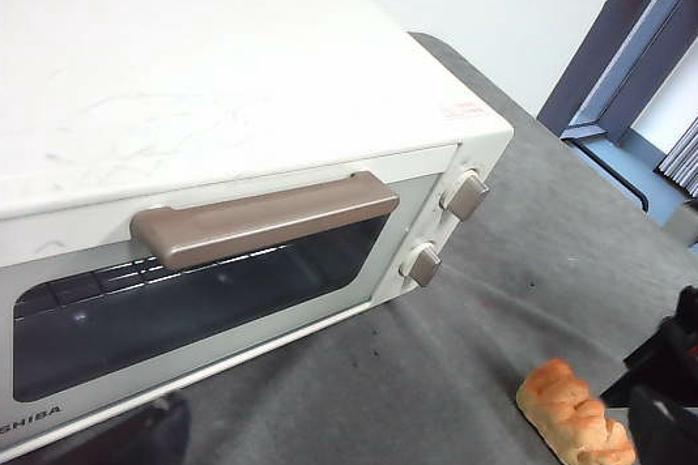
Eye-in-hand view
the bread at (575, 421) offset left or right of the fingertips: Right: 13.1 centimetres
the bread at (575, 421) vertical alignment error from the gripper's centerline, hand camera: Down: 21.5 centimetres
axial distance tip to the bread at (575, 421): 29.9 centimetres
